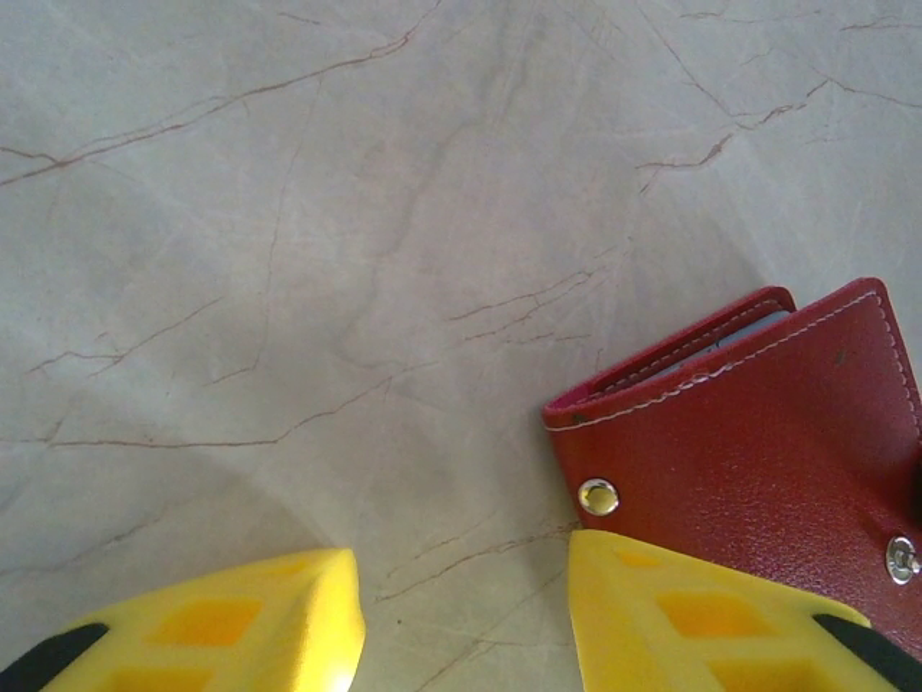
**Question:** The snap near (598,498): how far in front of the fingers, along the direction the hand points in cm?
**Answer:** 0.9 centimeters.

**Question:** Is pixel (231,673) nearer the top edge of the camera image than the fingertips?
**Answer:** No.

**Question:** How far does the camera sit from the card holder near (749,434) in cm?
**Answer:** 10.3 centimeters.

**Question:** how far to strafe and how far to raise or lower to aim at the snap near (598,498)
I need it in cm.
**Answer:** Right by 2.5 centimeters, up by 0.6 centimeters.

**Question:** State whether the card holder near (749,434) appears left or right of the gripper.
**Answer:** Right.

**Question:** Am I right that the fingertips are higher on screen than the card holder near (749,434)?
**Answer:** No.

